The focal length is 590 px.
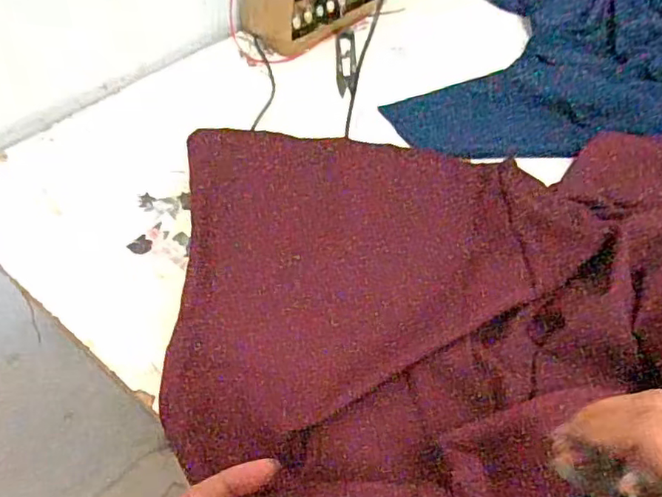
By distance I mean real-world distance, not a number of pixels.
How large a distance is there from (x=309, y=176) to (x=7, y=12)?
11.09 inches

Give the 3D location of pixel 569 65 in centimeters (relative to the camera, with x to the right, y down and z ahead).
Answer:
(28.3, -21.1, 72.6)

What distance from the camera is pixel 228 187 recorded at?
1.756ft

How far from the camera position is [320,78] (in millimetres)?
679

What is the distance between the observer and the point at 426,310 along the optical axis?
18.83 inches

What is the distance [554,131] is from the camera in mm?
641

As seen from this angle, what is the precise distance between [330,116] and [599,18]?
0.377m

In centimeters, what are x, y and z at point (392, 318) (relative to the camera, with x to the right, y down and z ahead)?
(5.0, 5.9, 47.5)

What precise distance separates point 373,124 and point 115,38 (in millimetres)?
267

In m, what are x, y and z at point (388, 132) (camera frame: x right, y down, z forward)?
(0.061, -0.117, 0.633)

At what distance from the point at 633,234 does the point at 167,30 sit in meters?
0.500

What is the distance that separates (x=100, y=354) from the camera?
17.48 inches

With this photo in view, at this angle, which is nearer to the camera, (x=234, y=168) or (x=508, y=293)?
(x=508, y=293)

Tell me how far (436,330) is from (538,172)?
217 millimetres

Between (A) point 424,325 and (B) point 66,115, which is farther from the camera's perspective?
(B) point 66,115

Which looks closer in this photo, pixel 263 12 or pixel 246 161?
pixel 246 161

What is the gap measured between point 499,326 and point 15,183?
1.440ft

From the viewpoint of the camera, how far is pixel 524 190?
562 millimetres

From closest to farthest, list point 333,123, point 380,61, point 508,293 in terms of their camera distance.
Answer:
point 508,293 → point 333,123 → point 380,61

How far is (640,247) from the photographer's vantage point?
0.500 meters

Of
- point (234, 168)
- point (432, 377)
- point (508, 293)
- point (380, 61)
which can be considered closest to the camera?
point (432, 377)

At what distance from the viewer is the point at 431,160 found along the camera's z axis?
0.596 metres

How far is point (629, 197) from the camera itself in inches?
21.45
